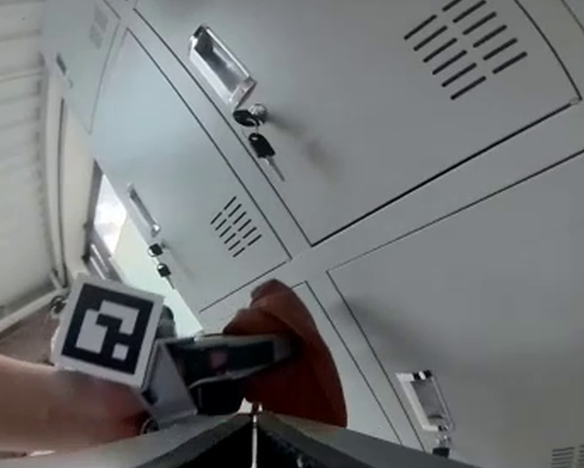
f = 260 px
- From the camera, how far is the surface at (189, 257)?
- 15.2 in
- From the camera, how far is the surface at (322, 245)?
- 10.3 in
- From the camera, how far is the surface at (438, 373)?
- 9.1 in
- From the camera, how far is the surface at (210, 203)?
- 12.7 in
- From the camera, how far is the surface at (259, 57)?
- 8.9 in
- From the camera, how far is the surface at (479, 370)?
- 8.2 in
